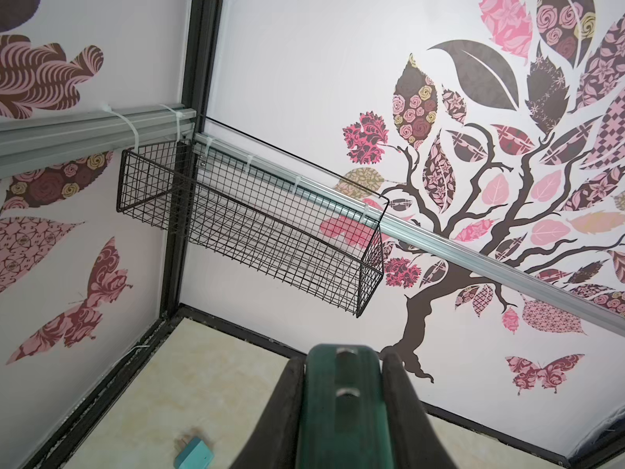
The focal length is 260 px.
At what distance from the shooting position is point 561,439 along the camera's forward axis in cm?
70.3

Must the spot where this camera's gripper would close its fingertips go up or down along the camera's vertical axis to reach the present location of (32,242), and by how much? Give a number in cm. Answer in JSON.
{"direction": "up", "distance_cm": 3.9}

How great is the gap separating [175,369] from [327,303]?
13.39 inches

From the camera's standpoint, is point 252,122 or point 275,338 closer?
point 252,122

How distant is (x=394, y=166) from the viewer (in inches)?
18.38

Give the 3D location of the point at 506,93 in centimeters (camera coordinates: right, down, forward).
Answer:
(30.7, -20.8, 37.8)

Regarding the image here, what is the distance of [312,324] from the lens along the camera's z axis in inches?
26.86

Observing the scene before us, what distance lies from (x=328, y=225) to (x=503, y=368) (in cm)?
58.8

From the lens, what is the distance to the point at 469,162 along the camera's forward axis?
0.436 meters

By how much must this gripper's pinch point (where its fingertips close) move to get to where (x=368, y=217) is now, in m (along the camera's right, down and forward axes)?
(0.096, -0.077, 0.380)

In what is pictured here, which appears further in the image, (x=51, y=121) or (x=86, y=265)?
(x=86, y=265)

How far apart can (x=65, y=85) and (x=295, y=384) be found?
0.372 m

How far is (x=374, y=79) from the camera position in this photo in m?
0.408

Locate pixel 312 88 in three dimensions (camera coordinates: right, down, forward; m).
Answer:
(0.002, -0.230, 0.433)

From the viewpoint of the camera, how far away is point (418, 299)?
0.600 metres

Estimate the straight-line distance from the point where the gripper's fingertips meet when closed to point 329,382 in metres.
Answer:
0.018

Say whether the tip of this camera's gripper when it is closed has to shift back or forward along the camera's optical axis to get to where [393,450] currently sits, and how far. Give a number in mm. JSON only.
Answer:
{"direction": "back", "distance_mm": 31}

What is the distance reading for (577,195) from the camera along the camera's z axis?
42.1cm

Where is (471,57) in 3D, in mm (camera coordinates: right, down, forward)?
(243, -253, 367)

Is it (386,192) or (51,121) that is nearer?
(51,121)

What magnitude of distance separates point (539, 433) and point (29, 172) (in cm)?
118.1

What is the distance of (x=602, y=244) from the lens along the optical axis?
451mm

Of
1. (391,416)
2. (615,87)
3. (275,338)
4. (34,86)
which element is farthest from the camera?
(275,338)

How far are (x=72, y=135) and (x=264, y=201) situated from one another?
0.298 meters

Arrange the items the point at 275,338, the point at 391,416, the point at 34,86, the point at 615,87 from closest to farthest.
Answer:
the point at 391,416, the point at 34,86, the point at 615,87, the point at 275,338

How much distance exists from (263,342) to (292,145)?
47.5cm

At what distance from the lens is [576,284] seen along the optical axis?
501 mm
